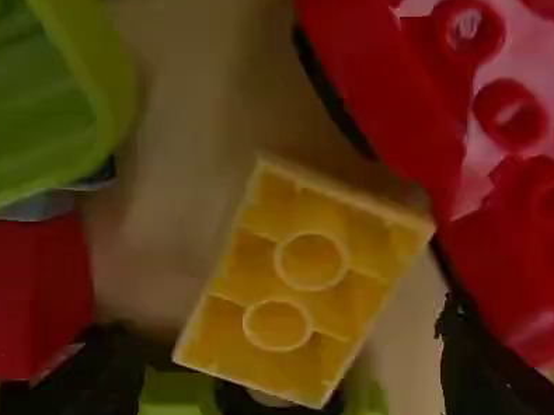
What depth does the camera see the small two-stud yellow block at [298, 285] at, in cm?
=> 8.8 centimetres
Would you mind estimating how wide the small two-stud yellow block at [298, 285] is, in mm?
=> 28 millimetres
